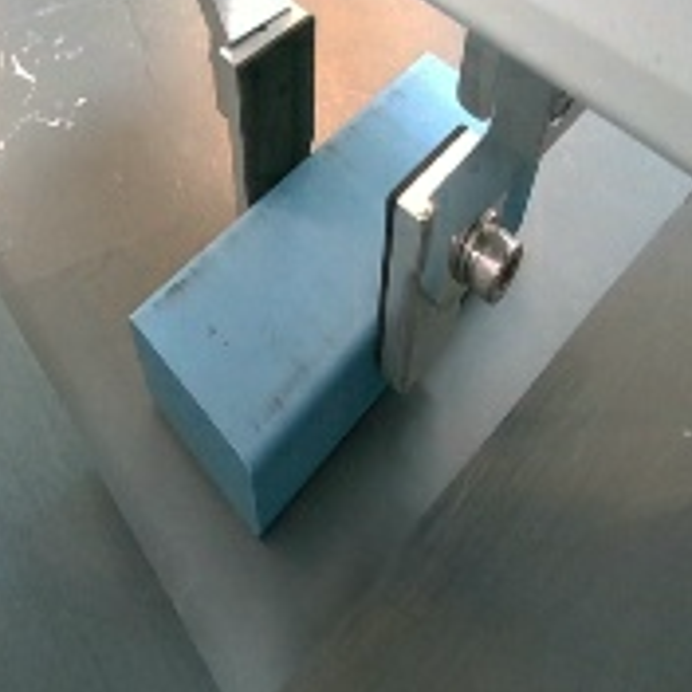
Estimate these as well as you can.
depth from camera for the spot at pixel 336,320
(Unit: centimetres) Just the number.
13.8
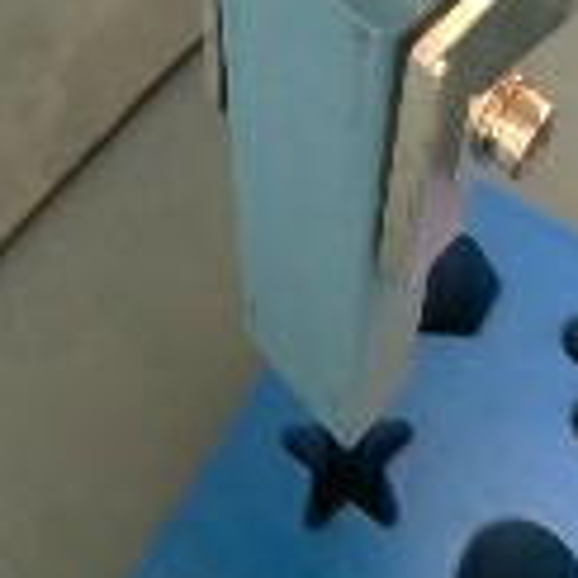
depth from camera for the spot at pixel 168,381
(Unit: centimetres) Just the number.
33.5
